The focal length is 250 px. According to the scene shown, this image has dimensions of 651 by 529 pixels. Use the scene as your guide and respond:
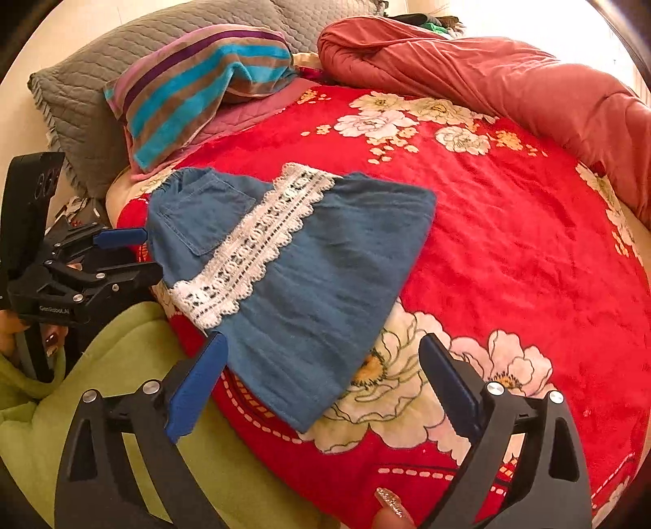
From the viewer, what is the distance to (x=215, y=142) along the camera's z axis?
47.9 centimetres

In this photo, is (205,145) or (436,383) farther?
(205,145)

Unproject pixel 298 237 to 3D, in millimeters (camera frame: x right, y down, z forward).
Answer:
(-23, -27, 223)

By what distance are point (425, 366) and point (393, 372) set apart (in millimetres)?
51

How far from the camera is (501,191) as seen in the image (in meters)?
0.264

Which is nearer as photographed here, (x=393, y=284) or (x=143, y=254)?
(x=393, y=284)

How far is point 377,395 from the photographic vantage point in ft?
0.467

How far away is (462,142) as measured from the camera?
34.9cm

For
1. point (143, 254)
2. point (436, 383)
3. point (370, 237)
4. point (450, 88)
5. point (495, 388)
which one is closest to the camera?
point (495, 388)

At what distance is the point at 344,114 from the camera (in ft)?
1.576

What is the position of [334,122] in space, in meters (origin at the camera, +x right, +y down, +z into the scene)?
(0.022, -0.301, 0.456)

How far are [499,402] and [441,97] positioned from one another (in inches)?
27.30

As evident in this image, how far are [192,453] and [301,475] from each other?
0.084 meters

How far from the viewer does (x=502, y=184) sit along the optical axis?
272 millimetres

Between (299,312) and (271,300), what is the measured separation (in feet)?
0.081

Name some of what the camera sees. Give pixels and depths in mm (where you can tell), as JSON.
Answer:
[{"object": "red floral blanket", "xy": [508, 252], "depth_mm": 201}, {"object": "grey pillow", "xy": [73, 94]}, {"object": "striped pillow", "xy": [195, 81], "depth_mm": 444}]

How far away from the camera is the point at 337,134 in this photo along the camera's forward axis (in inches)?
16.09

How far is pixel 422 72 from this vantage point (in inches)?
18.44
